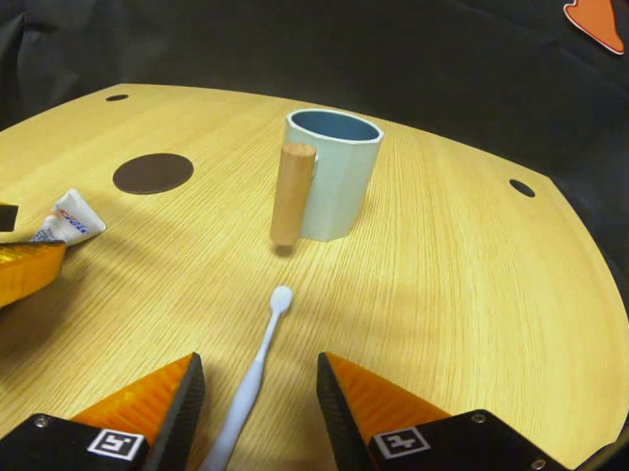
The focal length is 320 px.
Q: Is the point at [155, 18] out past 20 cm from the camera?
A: Yep.
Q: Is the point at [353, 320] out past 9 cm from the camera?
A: Yep.
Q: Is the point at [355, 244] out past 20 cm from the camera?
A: Yep.
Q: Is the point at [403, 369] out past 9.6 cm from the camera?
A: Yep.
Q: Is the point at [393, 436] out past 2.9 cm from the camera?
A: Yep.
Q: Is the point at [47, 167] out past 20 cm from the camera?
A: Yep.
